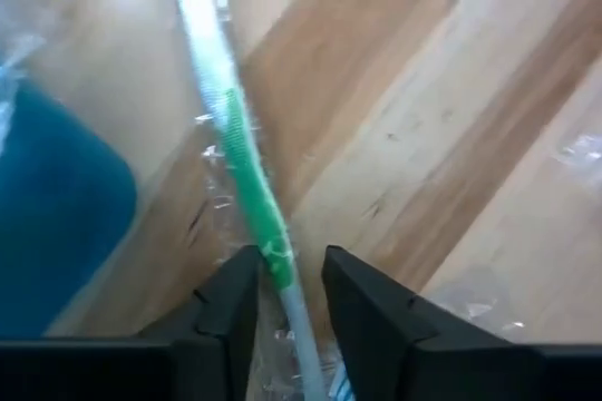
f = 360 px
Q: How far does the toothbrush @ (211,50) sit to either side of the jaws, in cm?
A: Left by 2 cm
